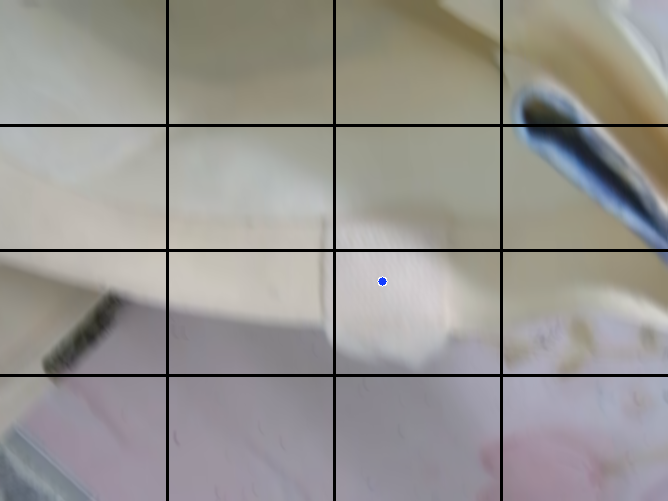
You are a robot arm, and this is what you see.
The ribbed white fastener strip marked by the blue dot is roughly 1.4 in across.
